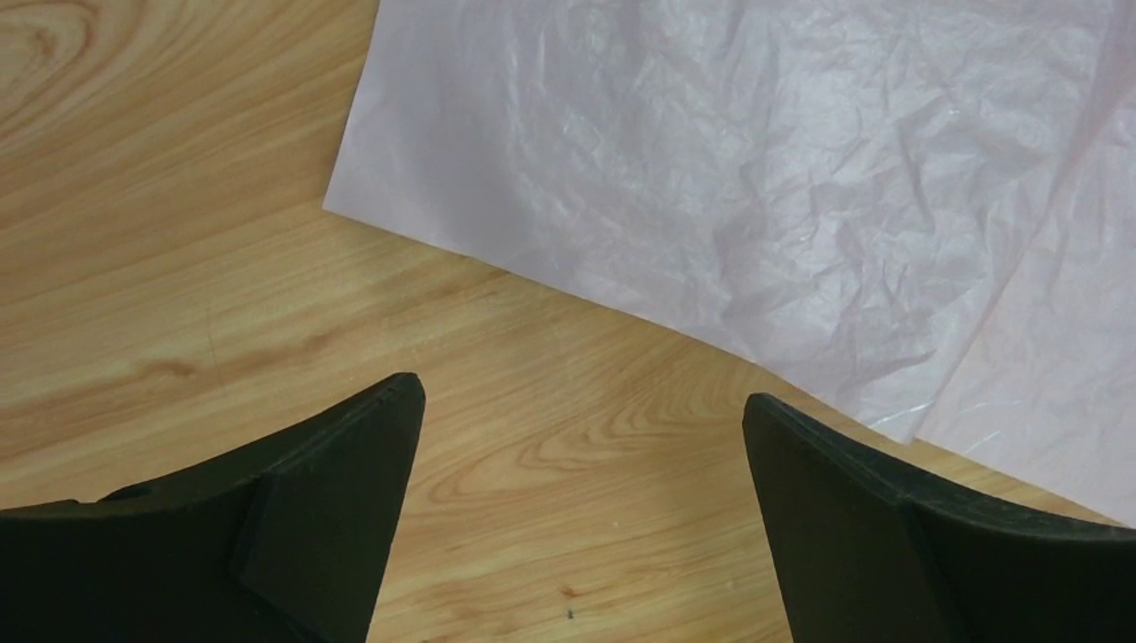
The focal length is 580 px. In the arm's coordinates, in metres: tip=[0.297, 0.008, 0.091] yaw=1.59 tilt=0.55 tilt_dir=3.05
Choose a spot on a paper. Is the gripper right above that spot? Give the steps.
Paper: at (750, 174)
Spot straight below the gripper: (564, 308)
Offset right in the image ≈ 0.066 m
Offset up in the image ≈ 0.052 m
Image right, in the arm's axes = (cos(yaw), sin(yaw)) = (cos(1.59), sin(1.59)) = (-0.019, 1.000)
Image up, in the arm's axes = (-sin(yaw), cos(yaw)) = (-1.000, -0.019)
Move = offset right × image right + offset up × image up = 0.066 × (-0.019, 1.000) + 0.052 × (-1.000, -0.019) = (-0.053, 0.065) m
Goal = tip + move = (0.297, 0.008) + (-0.053, 0.065) = (0.244, 0.073) m
Length of the move = √((-0.053)² + 0.065²) = 0.084 m
Lined up (within 0.02 m)? 0.084 ≥ 0.02, so no
